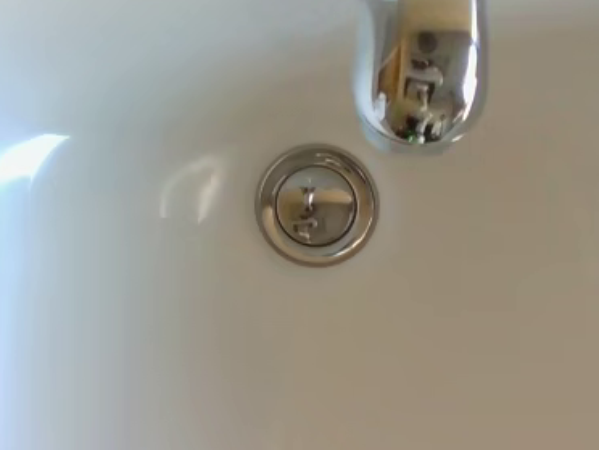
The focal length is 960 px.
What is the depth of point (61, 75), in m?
0.37
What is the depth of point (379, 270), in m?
0.44
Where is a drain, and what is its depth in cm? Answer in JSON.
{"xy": [318, 197], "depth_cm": 43.6}
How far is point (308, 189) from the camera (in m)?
0.44
